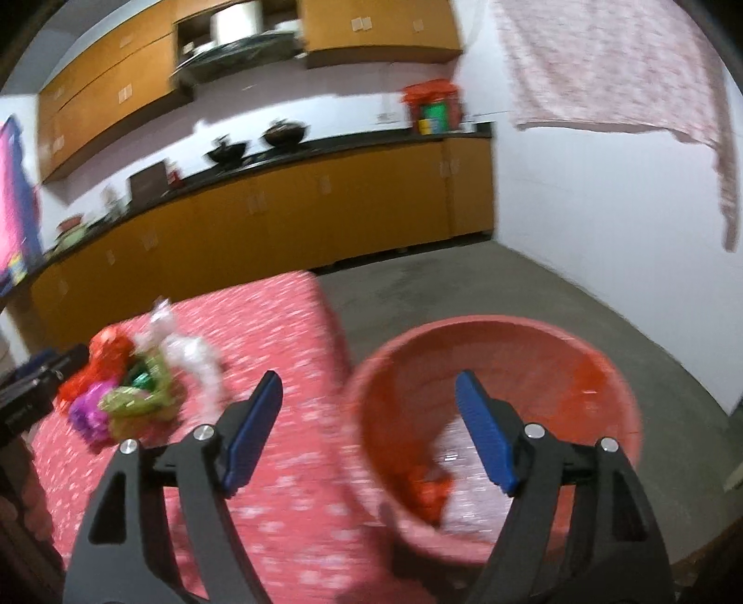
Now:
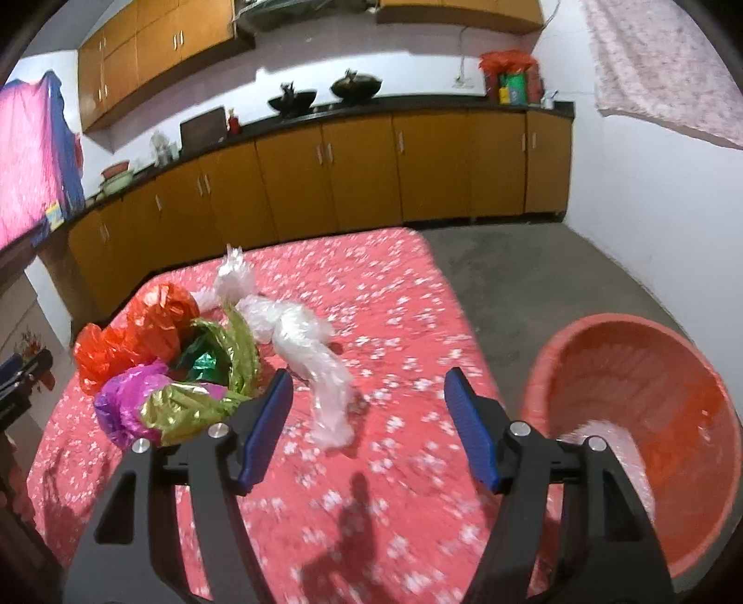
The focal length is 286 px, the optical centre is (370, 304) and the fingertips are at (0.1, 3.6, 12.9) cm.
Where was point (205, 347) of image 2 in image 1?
[141, 369]
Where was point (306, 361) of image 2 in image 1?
[198, 374]
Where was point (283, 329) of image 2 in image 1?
[185, 355]
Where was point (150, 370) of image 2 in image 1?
[106, 385]
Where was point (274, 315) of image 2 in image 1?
[182, 346]
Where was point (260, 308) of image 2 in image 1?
[176, 342]
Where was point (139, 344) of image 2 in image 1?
[98, 369]
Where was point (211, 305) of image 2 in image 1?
[147, 341]
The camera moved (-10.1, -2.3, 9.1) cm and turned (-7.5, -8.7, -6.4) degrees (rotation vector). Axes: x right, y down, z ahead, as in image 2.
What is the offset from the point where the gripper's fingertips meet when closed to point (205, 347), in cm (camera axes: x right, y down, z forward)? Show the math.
Match in image 1: (141, 369)
Lens distortion: too large to triangulate
Depth ≈ 22.0 cm
Right of the camera ≈ -14.6 cm
Down from the camera ≈ 3.8 cm
From the fingertips = (right, down, depth) − fingertips = (-14.6, 3.8, 22.0) − (0.1, 3.6, 12.9) = (-14.7, 0.2, 9.1) cm
Would the fingertips close on that exact spot? no
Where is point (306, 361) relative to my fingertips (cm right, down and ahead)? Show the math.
Match in image 1: (198, 374)
Lens distortion: too large to triangulate
Depth ≈ 20.1 cm
Right of the camera ≈ -4.6 cm
Down from the camera ≈ 4.2 cm
From the fingertips = (right, down, depth) − fingertips = (-4.6, 4.2, 20.1) − (0.1, 3.6, 12.9) = (-4.7, 0.6, 7.2) cm
Would the fingertips close on that exact spot? no
